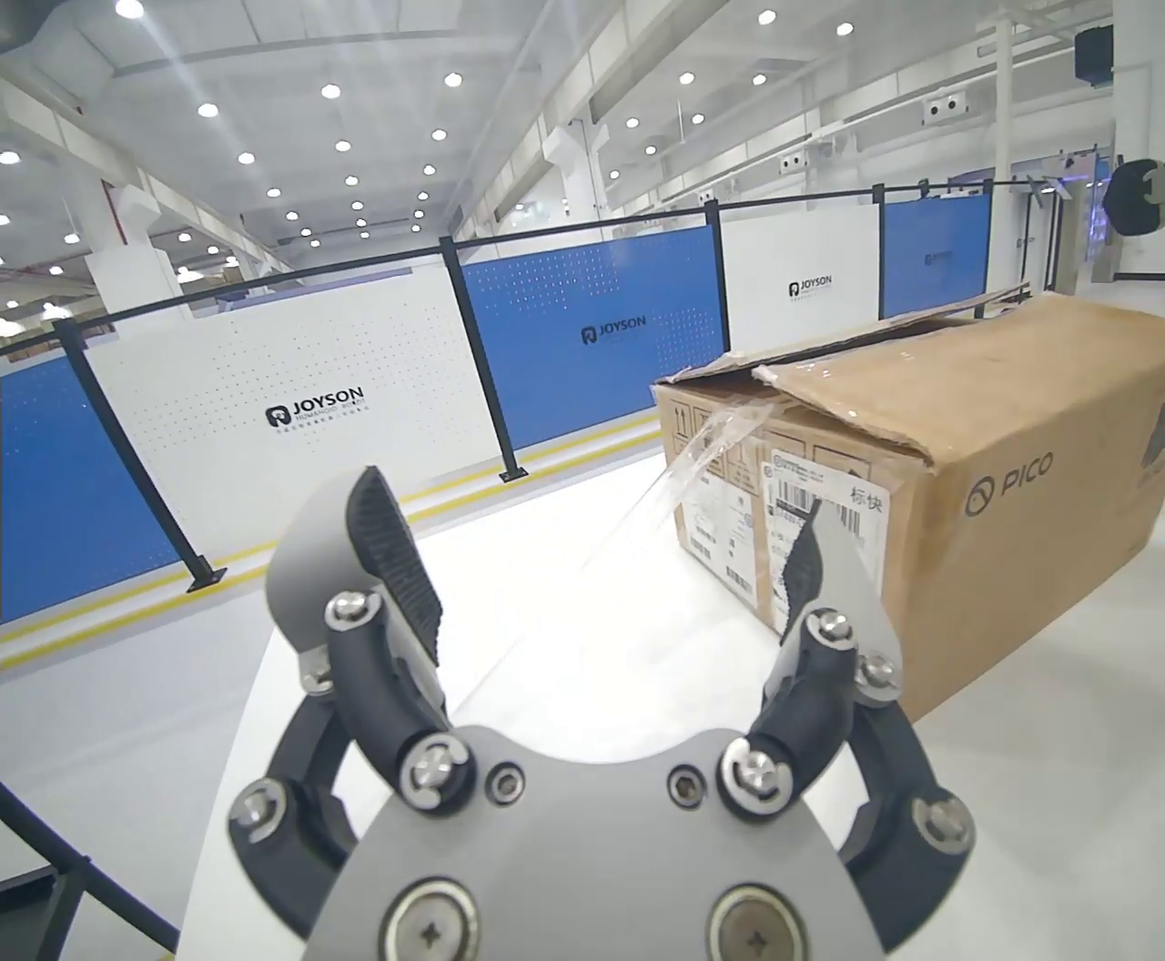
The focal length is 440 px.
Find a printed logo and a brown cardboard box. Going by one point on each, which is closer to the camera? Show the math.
Printed logo: pixel (309, 411), depth ≈ 190.8 cm
Brown cardboard box: pixel (993, 461), depth ≈ 16.7 cm
Compare the depths: 16.7 < 190.8
Answer: brown cardboard box
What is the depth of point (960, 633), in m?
0.21
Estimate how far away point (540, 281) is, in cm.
215.2
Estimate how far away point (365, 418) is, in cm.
201.4
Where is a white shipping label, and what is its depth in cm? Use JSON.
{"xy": [790, 479], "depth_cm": 24.1}
